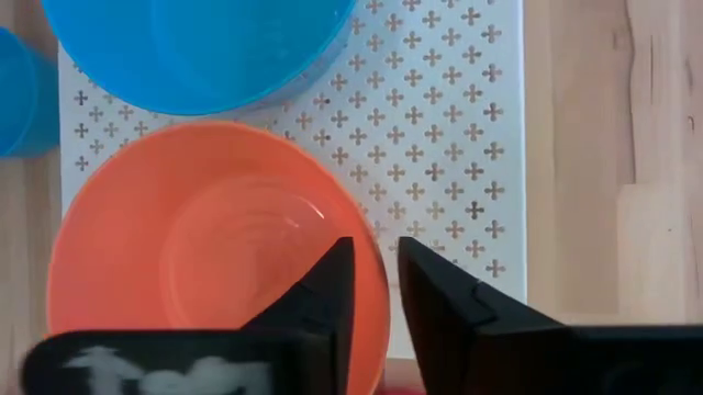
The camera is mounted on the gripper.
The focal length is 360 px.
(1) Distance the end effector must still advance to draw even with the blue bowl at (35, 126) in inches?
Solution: The blue bowl at (35, 126): 7.6 inches.
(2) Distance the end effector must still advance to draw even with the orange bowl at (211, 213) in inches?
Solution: The orange bowl at (211, 213): 1.6 inches.
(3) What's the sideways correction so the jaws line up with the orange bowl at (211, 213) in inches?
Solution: Should be 2.7 inches left.
